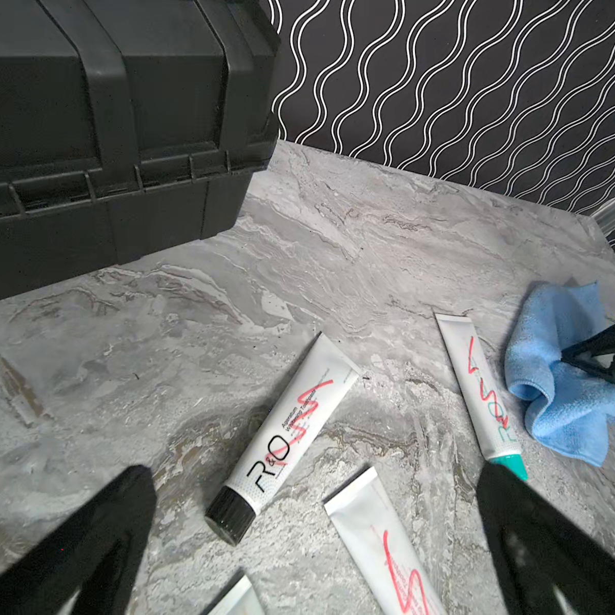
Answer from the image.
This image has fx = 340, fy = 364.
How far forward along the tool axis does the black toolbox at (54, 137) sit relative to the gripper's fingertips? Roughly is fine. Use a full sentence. The axial distance from the jaws to the black toolbox at (54, 137) is 11 centimeters.
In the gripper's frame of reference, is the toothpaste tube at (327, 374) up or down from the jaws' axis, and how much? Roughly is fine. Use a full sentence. In the gripper frame, the vertical correction needed to align with the toothpaste tube at (327, 374) is 10 centimeters down.
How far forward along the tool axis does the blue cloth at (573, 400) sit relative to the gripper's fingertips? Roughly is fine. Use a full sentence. The axial distance from the jaws to the blue cloth at (573, 400) is 21 centimeters.
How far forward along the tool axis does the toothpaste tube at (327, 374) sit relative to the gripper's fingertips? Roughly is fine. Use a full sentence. The axial distance from the jaws to the toothpaste tube at (327, 374) is 17 centimeters.
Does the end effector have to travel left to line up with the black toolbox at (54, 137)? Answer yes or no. Yes
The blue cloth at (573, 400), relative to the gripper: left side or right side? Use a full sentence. Compared with the jaws, the blue cloth at (573, 400) is off to the right.
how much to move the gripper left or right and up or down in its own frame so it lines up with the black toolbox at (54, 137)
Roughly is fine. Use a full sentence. In the gripper frame, pointing the fingers straight at the black toolbox at (54, 137) calls for a shift of 13 centimeters left and 8 centimeters up.
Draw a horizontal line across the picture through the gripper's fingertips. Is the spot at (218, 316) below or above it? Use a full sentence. In the picture, the spot at (218, 316) is above the gripper's fingertips.
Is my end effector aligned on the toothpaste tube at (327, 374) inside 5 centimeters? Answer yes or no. No
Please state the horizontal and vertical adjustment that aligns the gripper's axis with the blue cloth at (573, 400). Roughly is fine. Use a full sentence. The in-plane displacement from the gripper axis to the blue cloth at (573, 400) amounts to 26 centimeters right and 16 centimeters down.
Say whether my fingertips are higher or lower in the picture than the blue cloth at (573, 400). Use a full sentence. The fingertips are lower in the picture.
